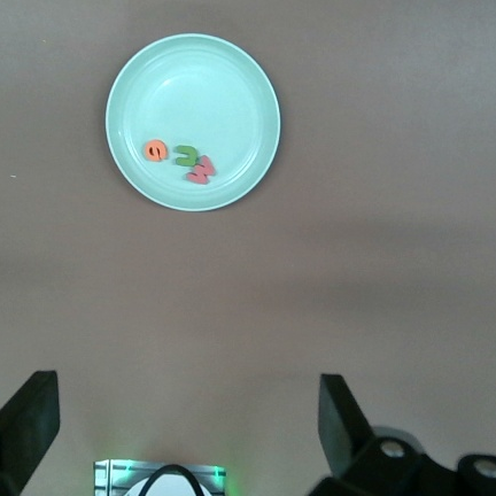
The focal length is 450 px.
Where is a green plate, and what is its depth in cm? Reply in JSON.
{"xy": [196, 78], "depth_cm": 51.0}
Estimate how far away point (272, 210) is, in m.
0.558
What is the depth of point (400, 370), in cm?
62.0
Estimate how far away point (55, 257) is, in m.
0.571
